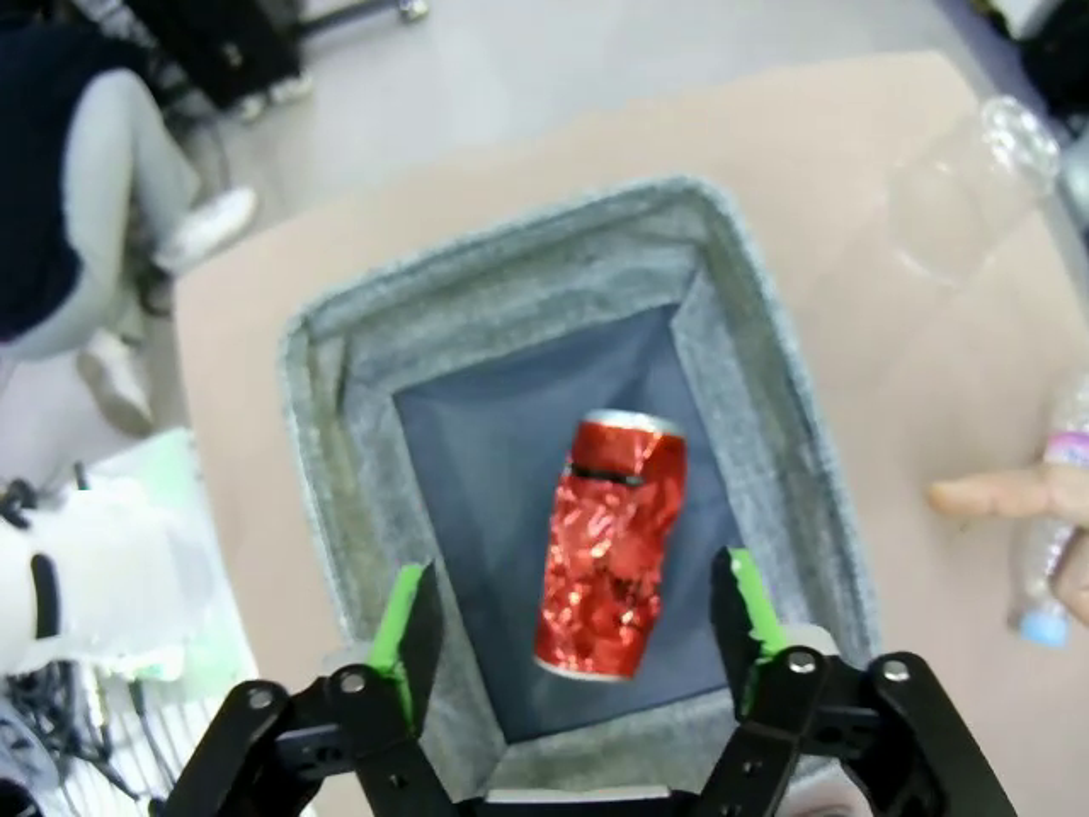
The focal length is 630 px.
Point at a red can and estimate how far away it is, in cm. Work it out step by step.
Location: (610, 543)
Endpoints: (587, 679), (633, 414)
Span in the image = sqrt((633 - 587)**2 + (679 - 414)**2) = 269 px
Actual span ~ 12.3 cm
Depth = focal length * actual span / span in the image = 630 * 12.3 / 269 = 28.8 cm
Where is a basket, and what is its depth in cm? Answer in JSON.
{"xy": [492, 273], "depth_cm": 31.4}
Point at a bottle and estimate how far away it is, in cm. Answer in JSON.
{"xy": [1042, 560], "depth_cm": 27.7}
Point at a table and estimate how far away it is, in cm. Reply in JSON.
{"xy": [849, 152], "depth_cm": 34.5}
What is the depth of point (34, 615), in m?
0.28
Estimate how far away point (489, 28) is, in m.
1.39
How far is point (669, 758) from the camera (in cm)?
28.9
